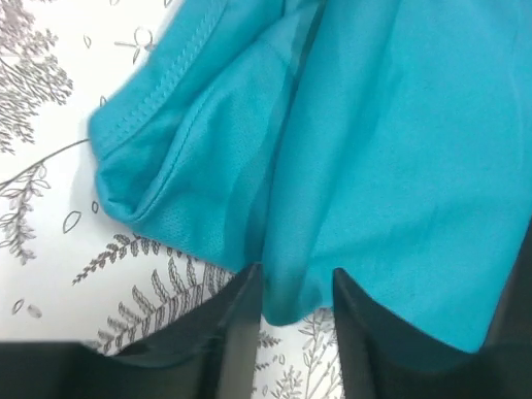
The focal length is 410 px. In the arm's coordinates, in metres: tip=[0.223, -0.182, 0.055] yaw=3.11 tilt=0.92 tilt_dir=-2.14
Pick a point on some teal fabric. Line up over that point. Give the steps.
Teal fabric: pixel (313, 125)
Where the gripper would land: (291, 274)
Offset right in the image: about 0.014 m
Offset up in the image: about 0.055 m
Image right, in the arm's axes = (cos(yaw), sin(yaw)) = (cos(3.11), sin(3.11)) = (-1.000, 0.032)
Image up, in the arm's axes = (-sin(yaw), cos(yaw)) = (-0.032, -1.000)
Move = offset right * image right + offset up * image up = 0.014 * (-1.000, 0.032) + 0.055 * (-0.032, -1.000) = (-0.016, -0.055) m
New position = tip + move = (0.223, -0.182) + (-0.016, -0.055) = (0.207, -0.237) m
Length of the move = sqrt((-0.016)^2 + (-0.055)^2) = 0.057 m
Lined up to begin with (within 0.02 m)? 0.057 >= 0.02, so no
